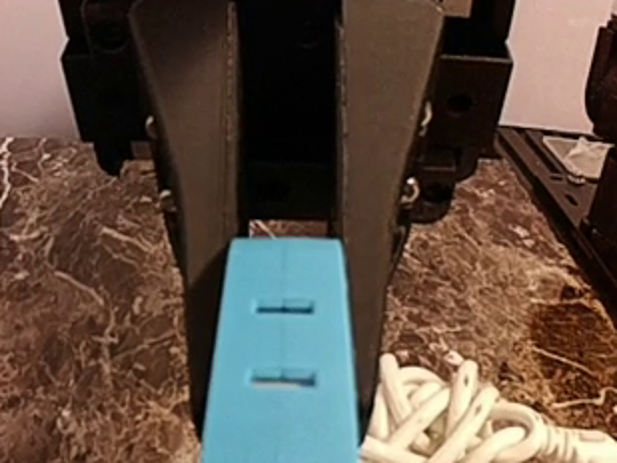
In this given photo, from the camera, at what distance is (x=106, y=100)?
0.144 m

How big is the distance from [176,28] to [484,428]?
197mm

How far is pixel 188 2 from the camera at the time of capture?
0.396 feet

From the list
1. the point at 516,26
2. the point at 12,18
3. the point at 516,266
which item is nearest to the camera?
the point at 516,266

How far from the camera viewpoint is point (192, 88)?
0.373ft

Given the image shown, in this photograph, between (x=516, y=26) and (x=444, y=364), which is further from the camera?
(x=516, y=26)

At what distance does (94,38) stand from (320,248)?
0.072 meters

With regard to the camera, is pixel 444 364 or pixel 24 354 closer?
pixel 24 354

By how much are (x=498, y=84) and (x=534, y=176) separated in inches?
16.17

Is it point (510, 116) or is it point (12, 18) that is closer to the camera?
point (12, 18)

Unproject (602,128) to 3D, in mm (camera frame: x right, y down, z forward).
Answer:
(188, -66, 410)

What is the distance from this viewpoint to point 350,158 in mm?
109

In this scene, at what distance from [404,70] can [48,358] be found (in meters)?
0.249

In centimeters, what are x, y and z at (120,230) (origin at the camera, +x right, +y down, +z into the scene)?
(-11.5, -0.1, 41.0)

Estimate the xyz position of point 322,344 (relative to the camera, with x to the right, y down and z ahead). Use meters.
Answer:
(0.002, 0.013, 0.081)

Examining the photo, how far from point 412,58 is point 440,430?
17.5 cm

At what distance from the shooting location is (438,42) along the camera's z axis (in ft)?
0.391

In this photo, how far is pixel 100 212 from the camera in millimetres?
426

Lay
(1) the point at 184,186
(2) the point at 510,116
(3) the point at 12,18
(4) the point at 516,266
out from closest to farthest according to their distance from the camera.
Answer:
(1) the point at 184,186 → (4) the point at 516,266 → (3) the point at 12,18 → (2) the point at 510,116

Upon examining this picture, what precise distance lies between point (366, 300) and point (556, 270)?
13.99 inches

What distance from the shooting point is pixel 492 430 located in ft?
0.821

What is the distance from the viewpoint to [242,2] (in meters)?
0.127

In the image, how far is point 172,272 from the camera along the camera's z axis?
1.235 feet
